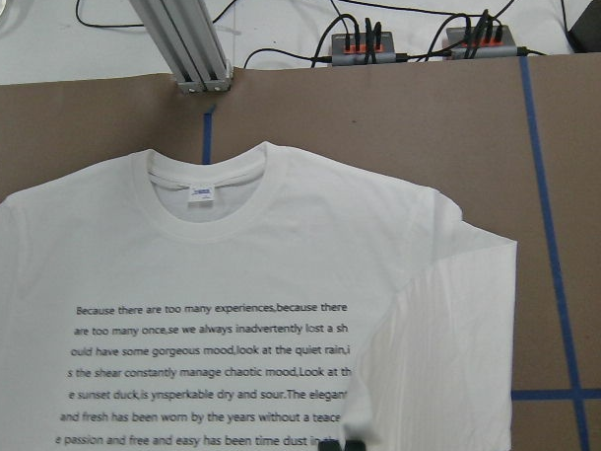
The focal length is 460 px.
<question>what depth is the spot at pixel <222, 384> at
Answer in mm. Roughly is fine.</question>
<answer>about 493 mm</answer>
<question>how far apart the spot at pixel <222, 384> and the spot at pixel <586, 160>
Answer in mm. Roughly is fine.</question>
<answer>about 483 mm</answer>
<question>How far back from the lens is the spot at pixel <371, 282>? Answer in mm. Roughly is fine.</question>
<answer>about 508 mm</answer>
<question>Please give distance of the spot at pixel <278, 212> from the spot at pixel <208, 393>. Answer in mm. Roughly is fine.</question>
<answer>about 214 mm</answer>
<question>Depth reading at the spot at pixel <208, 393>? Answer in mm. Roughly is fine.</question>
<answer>about 492 mm</answer>
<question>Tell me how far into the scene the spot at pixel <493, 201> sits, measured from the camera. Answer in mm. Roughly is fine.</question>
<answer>about 520 mm</answer>
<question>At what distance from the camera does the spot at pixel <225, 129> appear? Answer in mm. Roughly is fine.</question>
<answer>about 575 mm</answer>
